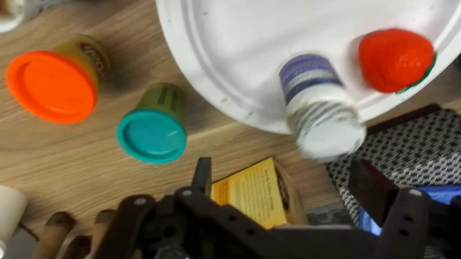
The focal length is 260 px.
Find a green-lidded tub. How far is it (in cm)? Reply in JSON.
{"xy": [152, 132], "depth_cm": 19.5}
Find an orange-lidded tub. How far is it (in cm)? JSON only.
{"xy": [54, 86], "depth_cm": 17.2}
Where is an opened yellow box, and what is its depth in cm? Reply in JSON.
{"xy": [251, 194], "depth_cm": 26.3}
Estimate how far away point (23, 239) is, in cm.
36.4
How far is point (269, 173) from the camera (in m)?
0.267
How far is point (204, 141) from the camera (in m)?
0.271
